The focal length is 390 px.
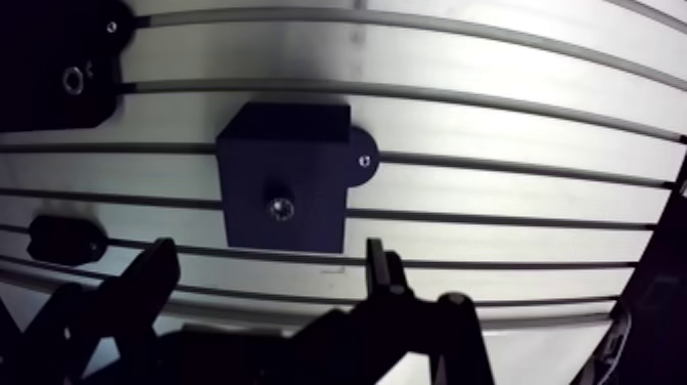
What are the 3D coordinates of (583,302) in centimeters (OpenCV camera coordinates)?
(27.6, 11.2, 37.1)

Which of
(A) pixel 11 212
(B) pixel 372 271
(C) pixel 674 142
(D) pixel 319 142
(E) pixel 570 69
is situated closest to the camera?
(B) pixel 372 271

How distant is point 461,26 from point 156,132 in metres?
0.239

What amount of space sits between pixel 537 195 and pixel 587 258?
0.364 feet

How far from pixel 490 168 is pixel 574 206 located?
0.316ft

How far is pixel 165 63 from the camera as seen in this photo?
0.824 ft

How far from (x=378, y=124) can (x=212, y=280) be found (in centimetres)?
21.3

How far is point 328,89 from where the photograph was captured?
10.52 inches

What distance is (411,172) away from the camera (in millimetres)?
293

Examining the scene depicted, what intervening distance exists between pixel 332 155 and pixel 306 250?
66mm

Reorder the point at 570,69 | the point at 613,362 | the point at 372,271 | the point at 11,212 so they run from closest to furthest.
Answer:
the point at 372,271 < the point at 570,69 < the point at 11,212 < the point at 613,362

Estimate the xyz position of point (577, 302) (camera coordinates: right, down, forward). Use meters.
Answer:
(0.267, 0.112, 0.371)

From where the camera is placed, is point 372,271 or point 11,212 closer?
point 372,271

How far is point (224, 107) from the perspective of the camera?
0.885 ft

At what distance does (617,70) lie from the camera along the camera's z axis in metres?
0.239

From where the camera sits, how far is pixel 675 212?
1.434 metres

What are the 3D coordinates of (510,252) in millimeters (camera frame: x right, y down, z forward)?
(156, 45, 331)

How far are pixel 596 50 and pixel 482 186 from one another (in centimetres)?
14.5

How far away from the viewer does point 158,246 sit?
15.1 centimetres

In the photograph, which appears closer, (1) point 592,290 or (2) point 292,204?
(2) point 292,204

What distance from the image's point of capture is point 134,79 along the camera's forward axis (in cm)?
25.6

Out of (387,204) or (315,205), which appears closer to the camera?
(315,205)

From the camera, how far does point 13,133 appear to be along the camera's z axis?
0.277 metres
